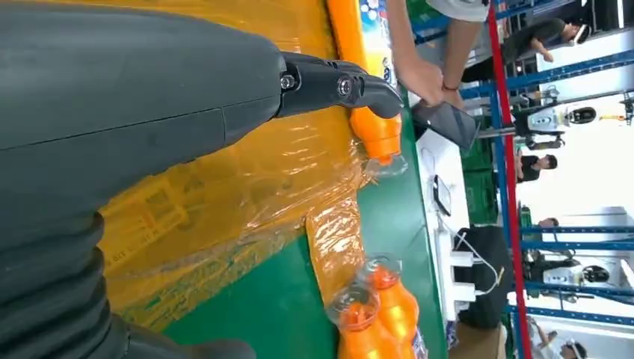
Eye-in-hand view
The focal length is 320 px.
In this picture, how far from the camera is the spot at column 110, row 256? 19.6 cm.
Depth order question: does the spot at column 407, row 342 come after the spot at column 262, row 28 going away from the camera? Yes.
what depth is the spot at column 368, row 21 at 40.4 cm.
Less than 30 cm between the lens and the spot at column 375, row 132? No.
Nearer to camera: the spot at column 360, row 139, or the spot at column 217, row 159? Closer: the spot at column 217, row 159
